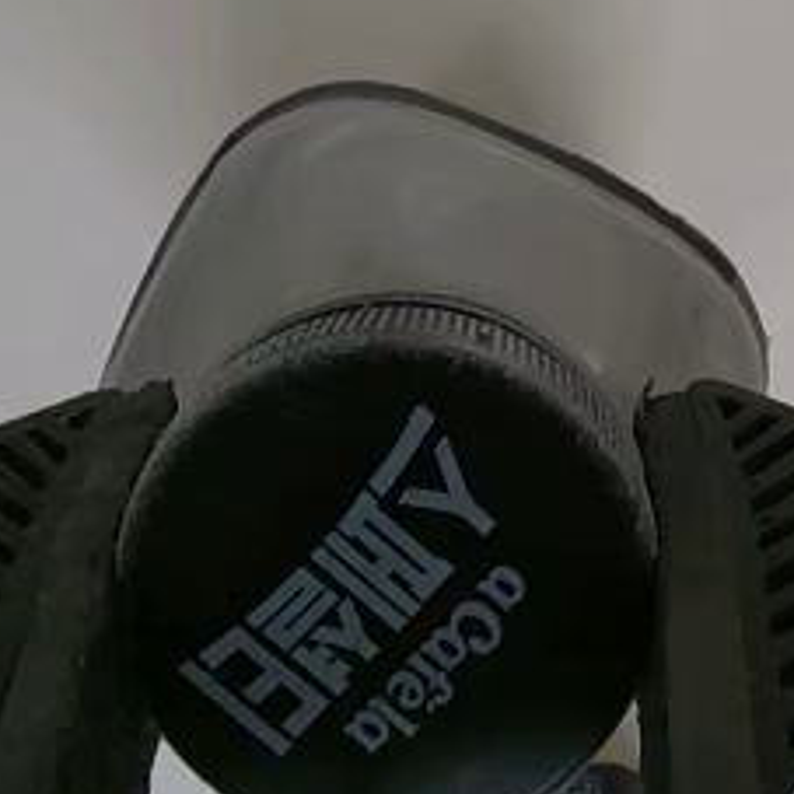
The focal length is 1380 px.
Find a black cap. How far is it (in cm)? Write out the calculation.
Pixel: (383, 578)
Edge pixels: (120, 573), (648, 573)
Size in the image = 648 - 120 = 528 px
Real size: about 3.6 cm
Depth = focal length * real size / size in the image = 1380 * 3.6 / 528 = 9.4 cm
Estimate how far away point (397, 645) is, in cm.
9.3
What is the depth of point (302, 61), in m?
0.253
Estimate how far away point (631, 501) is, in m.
0.092
